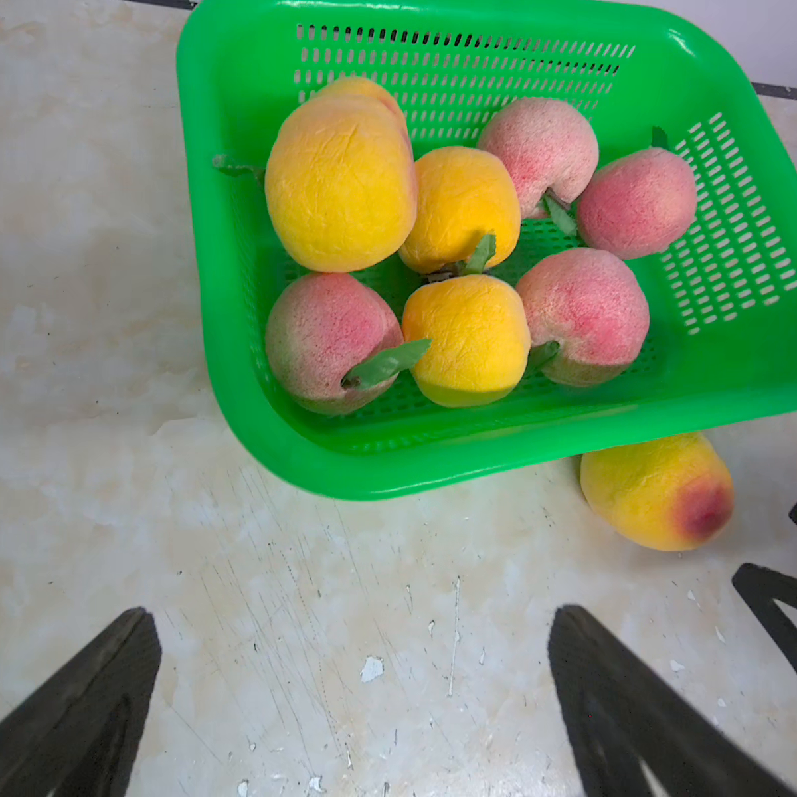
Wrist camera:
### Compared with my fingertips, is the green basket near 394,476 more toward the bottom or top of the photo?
top

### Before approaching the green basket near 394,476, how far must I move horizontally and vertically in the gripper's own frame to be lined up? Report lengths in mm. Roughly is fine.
right by 19mm / down by 23mm

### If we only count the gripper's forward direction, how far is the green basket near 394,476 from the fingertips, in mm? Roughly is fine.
81mm

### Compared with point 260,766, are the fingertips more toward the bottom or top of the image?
top

